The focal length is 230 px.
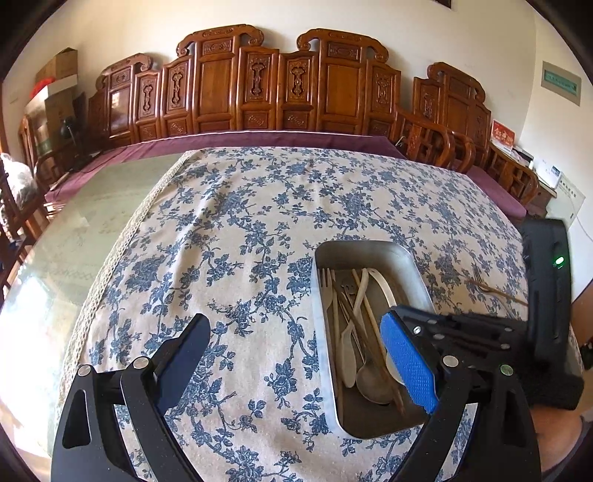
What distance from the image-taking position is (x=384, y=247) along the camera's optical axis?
27.0 cm

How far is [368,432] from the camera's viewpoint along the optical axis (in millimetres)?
158

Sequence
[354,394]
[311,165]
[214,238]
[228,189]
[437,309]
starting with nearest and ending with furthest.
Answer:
1. [354,394]
2. [437,309]
3. [214,238]
4. [228,189]
5. [311,165]

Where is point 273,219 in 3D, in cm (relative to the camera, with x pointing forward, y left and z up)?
(36.8, 3.7, 5.4)

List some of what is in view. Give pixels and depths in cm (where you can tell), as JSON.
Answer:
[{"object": "floral tablecloth", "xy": [259, 207], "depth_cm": 39.2}, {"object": "metal tray", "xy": [326, 255], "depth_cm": 26.8}, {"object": "wooden fork", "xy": [481, 280], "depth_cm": 29.7}, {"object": "bare glass strip", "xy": [66, 237]}, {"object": "metal spoon", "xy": [372, 382], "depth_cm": 19.3}]

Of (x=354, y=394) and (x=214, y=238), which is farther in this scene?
(x=214, y=238)

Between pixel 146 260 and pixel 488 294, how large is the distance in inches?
21.73

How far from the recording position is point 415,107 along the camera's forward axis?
103.3 cm

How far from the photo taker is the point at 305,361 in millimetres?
213

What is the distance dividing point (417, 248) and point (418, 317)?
219 millimetres

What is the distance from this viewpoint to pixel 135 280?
26.3 centimetres

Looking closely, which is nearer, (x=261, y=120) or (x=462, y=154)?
(x=462, y=154)

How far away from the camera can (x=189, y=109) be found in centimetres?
101.8

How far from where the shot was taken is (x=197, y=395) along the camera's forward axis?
17.7cm

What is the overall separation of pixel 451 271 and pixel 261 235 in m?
0.314

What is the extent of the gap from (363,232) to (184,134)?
1256mm

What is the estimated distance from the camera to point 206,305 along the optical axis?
24.9cm

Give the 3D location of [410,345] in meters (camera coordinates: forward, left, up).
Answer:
(0.082, -0.048, -0.039)
